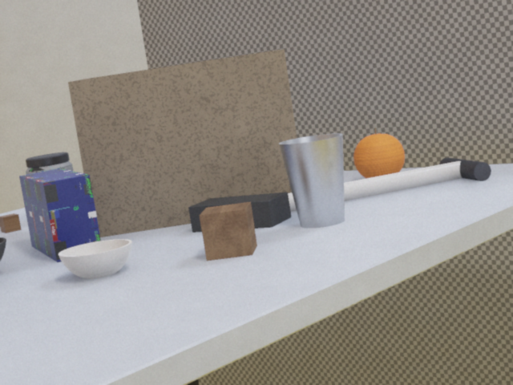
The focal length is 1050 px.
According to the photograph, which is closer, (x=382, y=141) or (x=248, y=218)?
(x=248, y=218)

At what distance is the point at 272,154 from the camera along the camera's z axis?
145.6 cm

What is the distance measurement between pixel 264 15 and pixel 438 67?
386mm

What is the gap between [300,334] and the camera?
2.076 metres

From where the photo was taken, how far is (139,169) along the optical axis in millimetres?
1453

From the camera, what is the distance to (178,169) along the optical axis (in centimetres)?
145.5

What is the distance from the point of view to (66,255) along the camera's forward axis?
1202 mm

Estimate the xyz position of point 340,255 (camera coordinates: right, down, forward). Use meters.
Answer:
(0.088, 0.066, 1.102)

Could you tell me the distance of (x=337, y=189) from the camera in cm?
128.1

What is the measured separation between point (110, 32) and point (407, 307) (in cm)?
324.3

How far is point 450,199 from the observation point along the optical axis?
4.416ft

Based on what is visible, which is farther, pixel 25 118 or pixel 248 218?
pixel 25 118

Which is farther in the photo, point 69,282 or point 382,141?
point 382,141

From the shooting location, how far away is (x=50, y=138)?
485.8 cm

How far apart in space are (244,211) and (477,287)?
747mm

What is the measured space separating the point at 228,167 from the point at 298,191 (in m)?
0.199

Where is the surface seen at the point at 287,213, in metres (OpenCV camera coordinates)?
(0.041, 0.028, 1.378)
